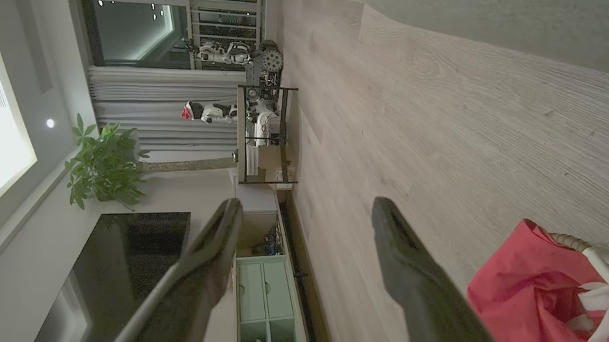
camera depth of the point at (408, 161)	0.924 m
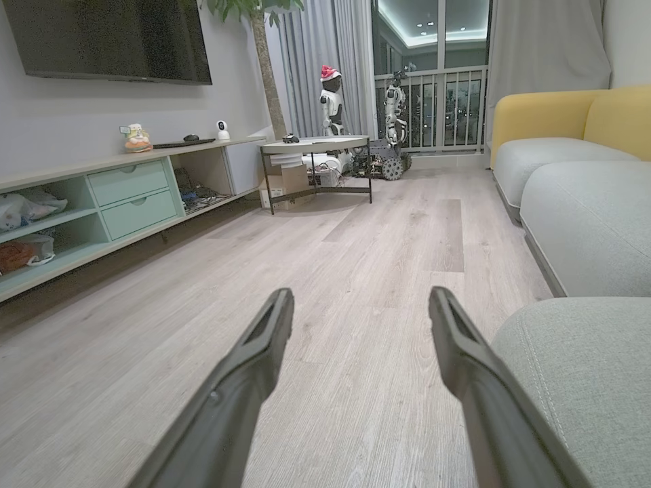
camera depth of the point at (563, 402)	0.305 m
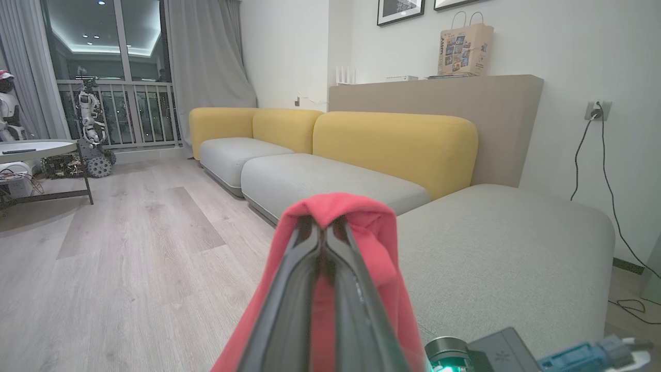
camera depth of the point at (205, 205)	1.814 m
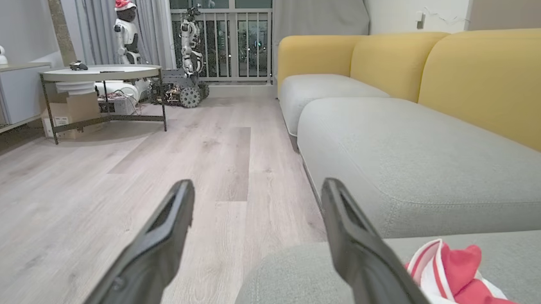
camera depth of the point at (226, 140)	2.108 m
